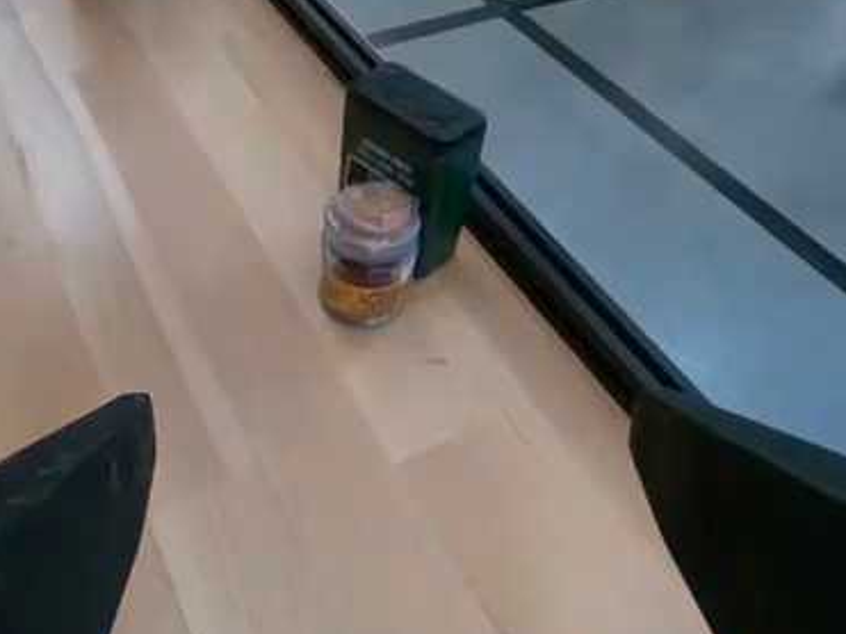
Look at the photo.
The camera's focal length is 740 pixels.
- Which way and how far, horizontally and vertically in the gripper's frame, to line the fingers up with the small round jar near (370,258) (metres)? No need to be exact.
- 0.01m right; 0.03m down
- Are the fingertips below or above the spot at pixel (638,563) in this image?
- Above
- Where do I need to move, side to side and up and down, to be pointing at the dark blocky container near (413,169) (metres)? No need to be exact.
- 0.03m right; 0.00m up
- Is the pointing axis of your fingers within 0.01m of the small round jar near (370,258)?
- No
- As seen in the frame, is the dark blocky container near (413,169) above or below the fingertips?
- Above
